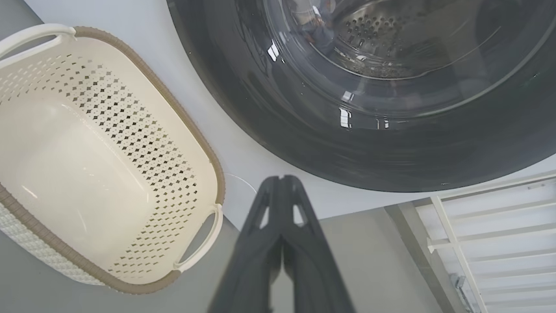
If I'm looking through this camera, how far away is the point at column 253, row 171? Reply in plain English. About 19.9 in.
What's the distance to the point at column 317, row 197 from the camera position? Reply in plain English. Its depth is about 19.9 in.
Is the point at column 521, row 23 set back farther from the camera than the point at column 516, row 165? No.
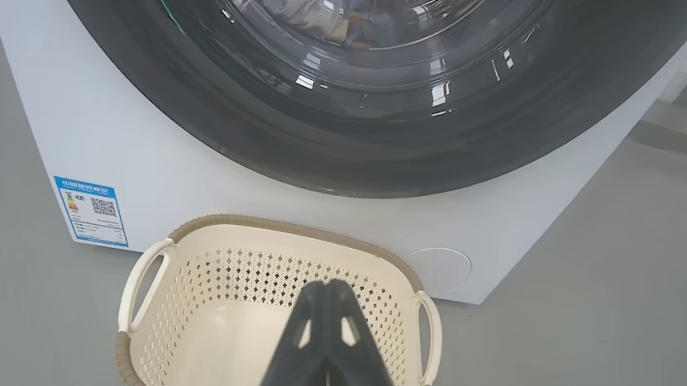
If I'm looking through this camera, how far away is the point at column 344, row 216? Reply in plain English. About 18.4 in.
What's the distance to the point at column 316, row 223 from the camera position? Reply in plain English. Its depth is about 18.7 in.
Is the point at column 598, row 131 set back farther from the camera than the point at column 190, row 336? No.
